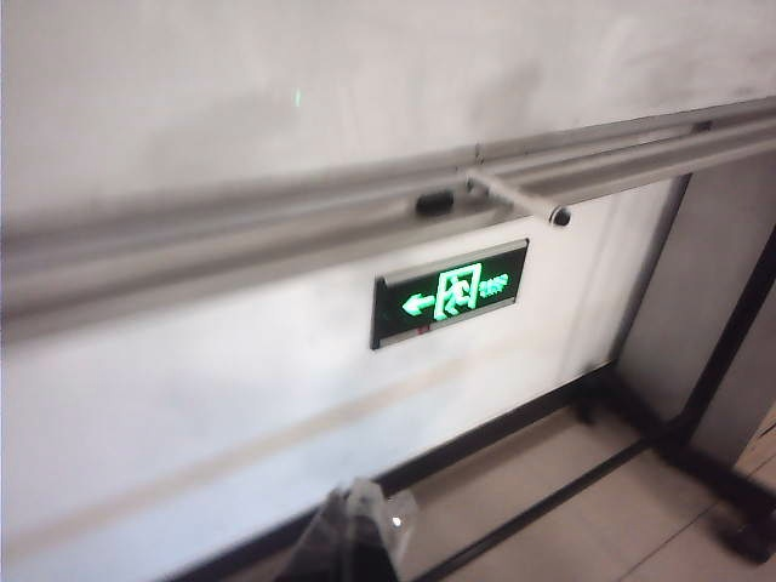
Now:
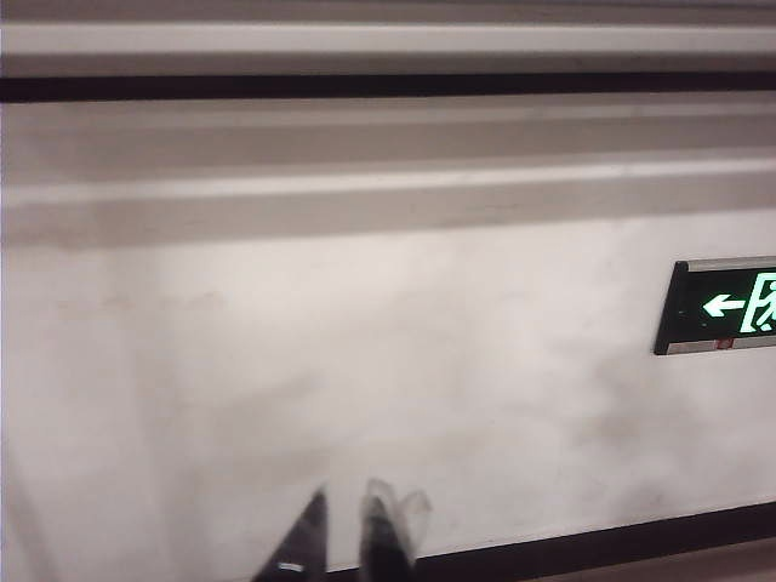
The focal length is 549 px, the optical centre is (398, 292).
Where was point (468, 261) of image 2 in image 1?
[185, 318]
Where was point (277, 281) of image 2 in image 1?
out of view
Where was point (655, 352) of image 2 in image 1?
[372, 348]
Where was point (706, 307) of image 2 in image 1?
[404, 306]
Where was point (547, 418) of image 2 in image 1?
[291, 421]
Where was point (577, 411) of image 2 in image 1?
[317, 408]
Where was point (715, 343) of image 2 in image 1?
[417, 331]
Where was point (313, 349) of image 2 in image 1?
[31, 433]
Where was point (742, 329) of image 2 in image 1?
[435, 315]
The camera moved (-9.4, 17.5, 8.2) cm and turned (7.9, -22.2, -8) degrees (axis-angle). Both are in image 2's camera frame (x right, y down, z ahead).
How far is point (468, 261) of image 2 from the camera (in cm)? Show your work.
Same point in image 1: (185, 318)
Lens distortion: small
Without the rotation = (185, 318) rotated by (-7.9, 22.2, 8) degrees = (399, 377)
Parallax in y = 377 − 261 = 116 px
Pixels from centre = 377 − 292 = 85 px
Depth = (focal length × move down − pixels from centre × move ahead) ÷ parallax = (549 × 17.5 − 85 × 8.2) ÷ 116 = (9607.5 − 697) ÷ 116 = 8910.5 ÷ 116 = 76.8 cm
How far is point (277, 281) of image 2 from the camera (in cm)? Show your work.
Same point in image 1: out of view, so can't triangulate
Depth ≈ 72.0 cm
